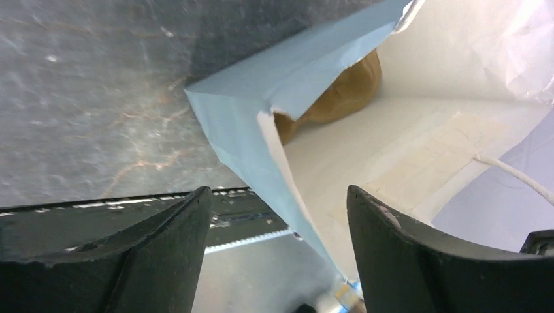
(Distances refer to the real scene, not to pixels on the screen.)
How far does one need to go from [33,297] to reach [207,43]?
334 mm

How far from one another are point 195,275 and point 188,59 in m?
0.281

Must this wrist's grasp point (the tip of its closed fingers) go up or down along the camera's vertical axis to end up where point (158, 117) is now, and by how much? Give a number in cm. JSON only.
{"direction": "up", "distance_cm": 6.8}

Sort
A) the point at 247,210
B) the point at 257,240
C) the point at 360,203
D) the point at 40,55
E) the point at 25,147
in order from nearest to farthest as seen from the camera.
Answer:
the point at 360,203
the point at 40,55
the point at 25,147
the point at 247,210
the point at 257,240

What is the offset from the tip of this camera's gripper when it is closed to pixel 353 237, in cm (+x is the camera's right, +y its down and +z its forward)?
(3.6, 2.0, -1.4)

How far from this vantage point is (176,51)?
320 millimetres

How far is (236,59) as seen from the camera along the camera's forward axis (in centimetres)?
36.8

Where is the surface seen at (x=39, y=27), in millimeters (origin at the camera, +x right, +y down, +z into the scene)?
(-212, -114, 245)

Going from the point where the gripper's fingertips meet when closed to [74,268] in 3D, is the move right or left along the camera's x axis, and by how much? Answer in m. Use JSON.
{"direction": "left", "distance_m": 0.036}

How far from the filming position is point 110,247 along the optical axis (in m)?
0.075

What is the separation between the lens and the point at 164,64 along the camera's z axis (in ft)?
1.049

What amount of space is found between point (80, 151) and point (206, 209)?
0.254 metres

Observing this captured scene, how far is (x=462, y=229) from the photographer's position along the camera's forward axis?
689 mm

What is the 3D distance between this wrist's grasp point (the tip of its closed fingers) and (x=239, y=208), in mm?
364

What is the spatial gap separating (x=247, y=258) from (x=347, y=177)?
405mm

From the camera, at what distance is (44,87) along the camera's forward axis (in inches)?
10.45

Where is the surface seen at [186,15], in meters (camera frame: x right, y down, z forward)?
(-0.105, -0.157, 0.309)

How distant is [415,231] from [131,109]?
0.325 meters

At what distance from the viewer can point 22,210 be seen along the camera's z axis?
302 mm

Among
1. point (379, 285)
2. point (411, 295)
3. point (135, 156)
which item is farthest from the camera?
point (135, 156)

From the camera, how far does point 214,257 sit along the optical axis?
51.7cm

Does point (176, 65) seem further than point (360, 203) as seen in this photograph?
Yes

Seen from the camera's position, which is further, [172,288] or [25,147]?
[25,147]

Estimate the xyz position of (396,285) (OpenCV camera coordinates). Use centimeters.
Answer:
(3.5, 3.9, 8.6)

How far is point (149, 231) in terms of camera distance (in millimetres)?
88

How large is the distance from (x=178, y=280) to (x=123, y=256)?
4.0 centimetres

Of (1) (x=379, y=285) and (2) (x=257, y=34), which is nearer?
(1) (x=379, y=285)
